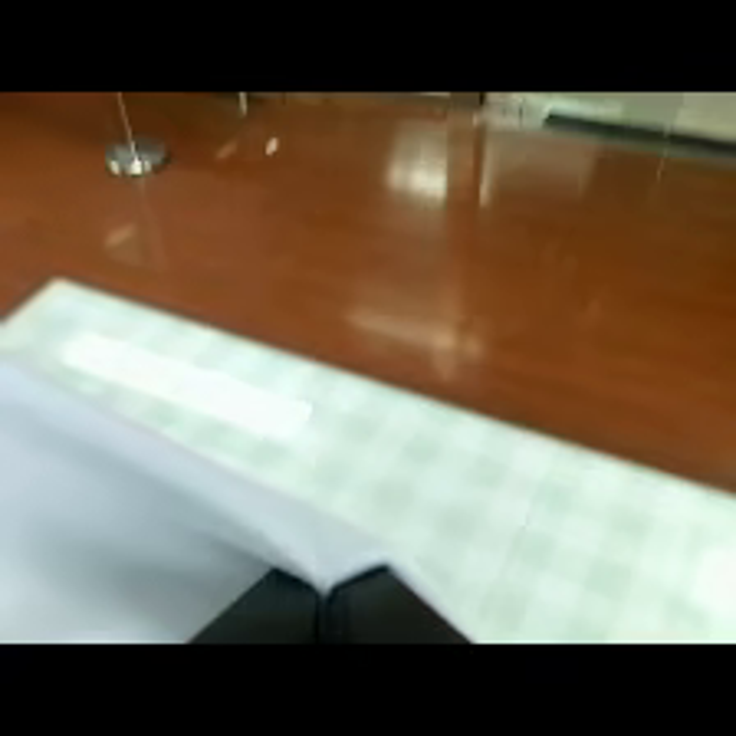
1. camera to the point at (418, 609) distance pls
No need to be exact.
Around 0.15 m.
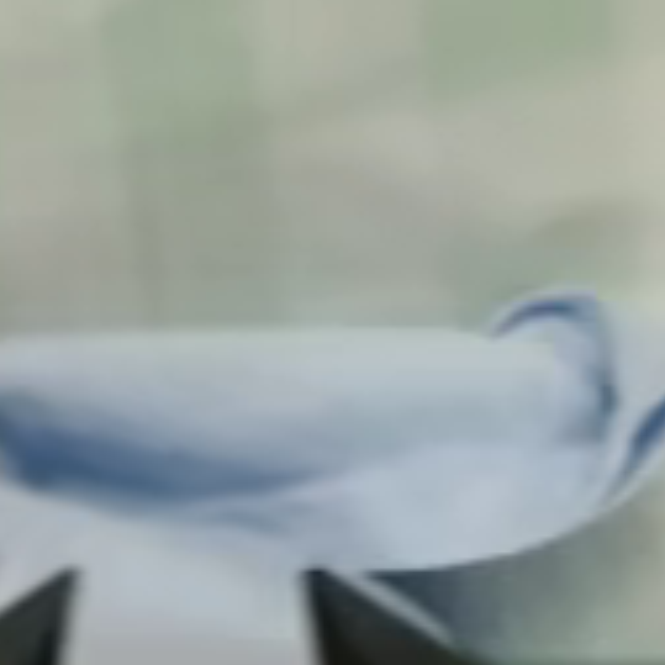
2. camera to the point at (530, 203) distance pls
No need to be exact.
Around 0.28 m.
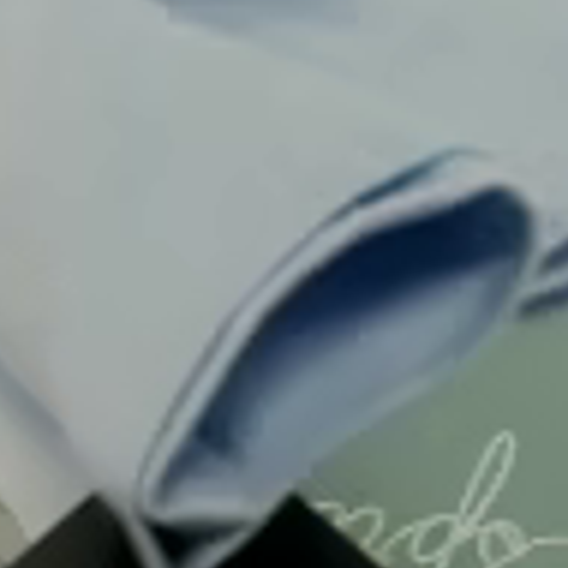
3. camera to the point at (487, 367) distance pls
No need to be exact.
Around 0.38 m.
